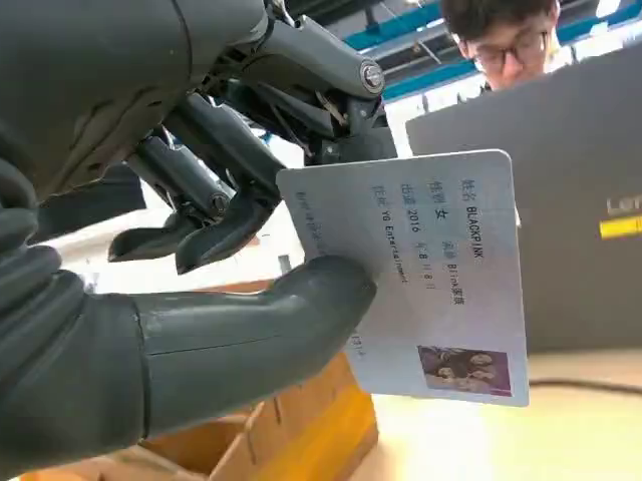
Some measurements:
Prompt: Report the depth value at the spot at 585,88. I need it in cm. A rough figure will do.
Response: roughly 32 centimeters

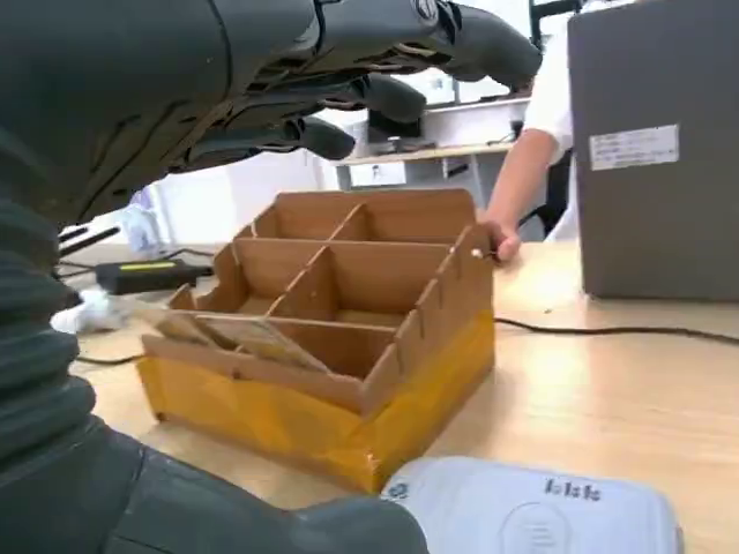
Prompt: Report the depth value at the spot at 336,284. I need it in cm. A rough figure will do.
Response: roughly 37 centimeters

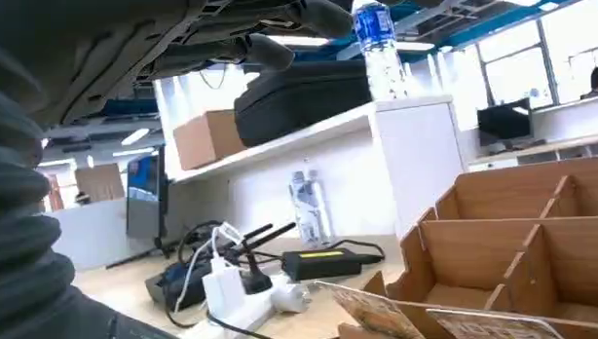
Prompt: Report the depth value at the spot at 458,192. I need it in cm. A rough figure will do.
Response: roughly 34 centimeters

